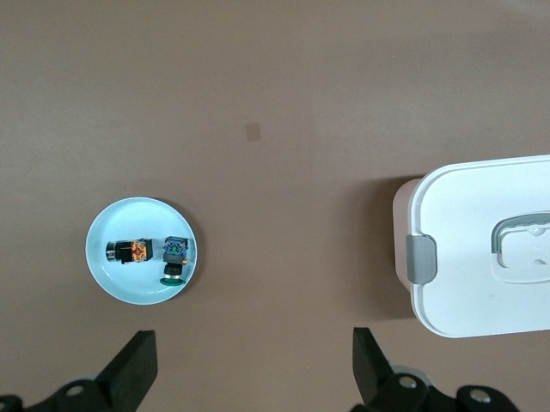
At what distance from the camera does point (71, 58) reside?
0.53 meters

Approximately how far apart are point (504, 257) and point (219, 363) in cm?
48.7

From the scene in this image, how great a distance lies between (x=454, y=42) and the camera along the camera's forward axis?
544mm

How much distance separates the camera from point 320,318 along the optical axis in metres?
0.59

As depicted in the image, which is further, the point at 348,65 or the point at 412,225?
the point at 348,65

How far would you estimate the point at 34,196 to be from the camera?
55.5cm

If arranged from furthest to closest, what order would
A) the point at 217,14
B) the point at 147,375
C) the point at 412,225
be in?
the point at 217,14
the point at 412,225
the point at 147,375

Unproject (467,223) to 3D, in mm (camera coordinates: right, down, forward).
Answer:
(243, 18, 425)

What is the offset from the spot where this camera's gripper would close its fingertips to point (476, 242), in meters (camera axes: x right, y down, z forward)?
(0.268, -0.020, 0.264)

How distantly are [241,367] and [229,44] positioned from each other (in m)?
0.56

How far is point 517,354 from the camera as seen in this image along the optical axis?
2.011 feet

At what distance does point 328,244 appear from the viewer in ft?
1.90

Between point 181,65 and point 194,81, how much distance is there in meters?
0.03

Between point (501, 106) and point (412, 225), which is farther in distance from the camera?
point (501, 106)

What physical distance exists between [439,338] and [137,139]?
2.089 ft

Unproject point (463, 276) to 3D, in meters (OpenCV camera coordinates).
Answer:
(0.243, 0.088, 0.433)

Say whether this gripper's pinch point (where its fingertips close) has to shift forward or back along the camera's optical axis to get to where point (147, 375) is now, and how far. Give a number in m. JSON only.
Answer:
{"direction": "back", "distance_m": 0.025}

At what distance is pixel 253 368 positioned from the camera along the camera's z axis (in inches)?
23.73

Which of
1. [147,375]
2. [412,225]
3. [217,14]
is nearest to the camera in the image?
[147,375]

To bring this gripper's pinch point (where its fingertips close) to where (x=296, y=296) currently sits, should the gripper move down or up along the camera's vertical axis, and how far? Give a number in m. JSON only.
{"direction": "down", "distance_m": 0.091}

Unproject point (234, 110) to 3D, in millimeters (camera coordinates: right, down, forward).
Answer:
(-72, -164, 547)

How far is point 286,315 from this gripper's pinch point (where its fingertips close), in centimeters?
44.7

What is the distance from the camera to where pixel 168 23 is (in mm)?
528

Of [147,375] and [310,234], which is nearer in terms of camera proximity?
[147,375]

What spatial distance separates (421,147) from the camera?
0.56 metres

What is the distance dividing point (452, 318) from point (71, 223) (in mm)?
608

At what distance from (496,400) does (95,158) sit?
60.1 cm
